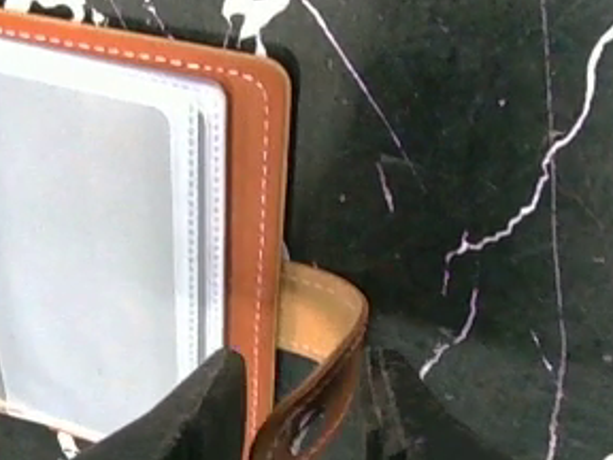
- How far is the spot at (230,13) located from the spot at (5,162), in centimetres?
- The vector from the spot at (230,13) to the spot at (5,162) has a length of 5.7 centimetres.
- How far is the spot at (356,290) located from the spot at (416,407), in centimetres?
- The vector from the spot at (356,290) to the spot at (416,407) has a length of 5.9 centimetres.
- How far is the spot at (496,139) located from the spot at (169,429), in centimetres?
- The vector from the spot at (496,139) to the spot at (169,429) has a length of 7.5 centimetres.
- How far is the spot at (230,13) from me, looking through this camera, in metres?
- In this image, the depth of the spot at (230,13) is roughly 0.147 metres.
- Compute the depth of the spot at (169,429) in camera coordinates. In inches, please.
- The range from the camera to the spot at (169,429) is 3.9 inches.
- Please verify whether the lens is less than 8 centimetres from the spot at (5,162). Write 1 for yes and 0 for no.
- 0
